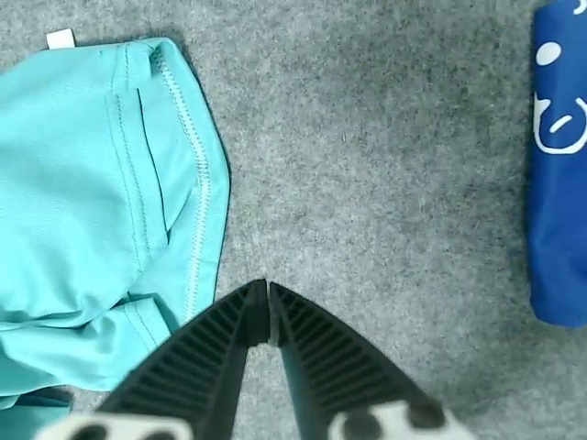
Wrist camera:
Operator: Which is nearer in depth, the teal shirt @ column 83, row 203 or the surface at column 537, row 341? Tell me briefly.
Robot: It looks like the teal shirt @ column 83, row 203 is nearer.
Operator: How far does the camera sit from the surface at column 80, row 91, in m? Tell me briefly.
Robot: Close to 0.18 m.
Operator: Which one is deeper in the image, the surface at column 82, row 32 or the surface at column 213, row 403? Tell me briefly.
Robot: The surface at column 82, row 32, by depth.
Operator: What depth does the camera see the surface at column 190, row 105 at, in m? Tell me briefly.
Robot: It's 0.19 m away.
